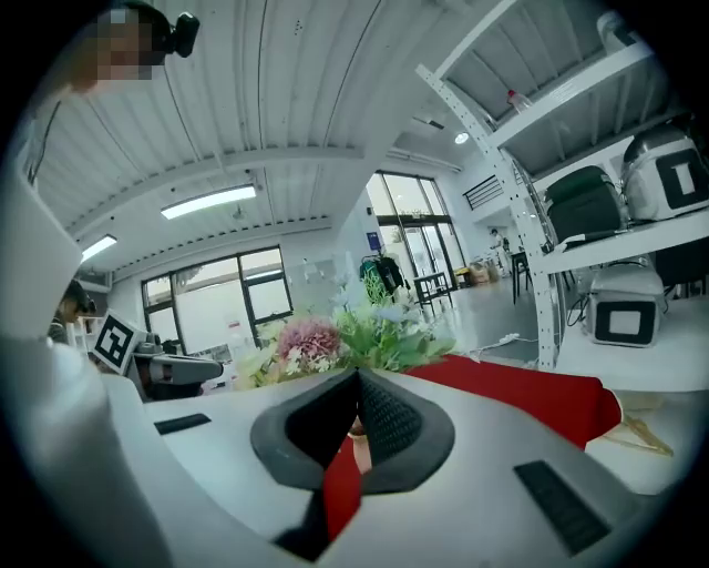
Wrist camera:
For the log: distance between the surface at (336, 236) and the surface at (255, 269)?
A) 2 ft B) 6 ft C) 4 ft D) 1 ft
B) 6 ft
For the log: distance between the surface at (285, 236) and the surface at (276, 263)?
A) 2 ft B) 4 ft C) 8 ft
A) 2 ft
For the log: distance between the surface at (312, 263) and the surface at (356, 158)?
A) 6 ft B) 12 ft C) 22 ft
A) 6 ft
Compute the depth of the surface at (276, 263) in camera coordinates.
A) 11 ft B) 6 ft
A) 11 ft
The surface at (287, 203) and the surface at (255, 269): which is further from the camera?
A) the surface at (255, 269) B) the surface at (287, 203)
A) the surface at (255, 269)
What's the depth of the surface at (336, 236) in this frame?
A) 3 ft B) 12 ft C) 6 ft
B) 12 ft
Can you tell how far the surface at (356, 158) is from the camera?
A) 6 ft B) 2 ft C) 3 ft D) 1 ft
A) 6 ft
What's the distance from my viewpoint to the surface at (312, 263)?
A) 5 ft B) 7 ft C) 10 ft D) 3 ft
C) 10 ft
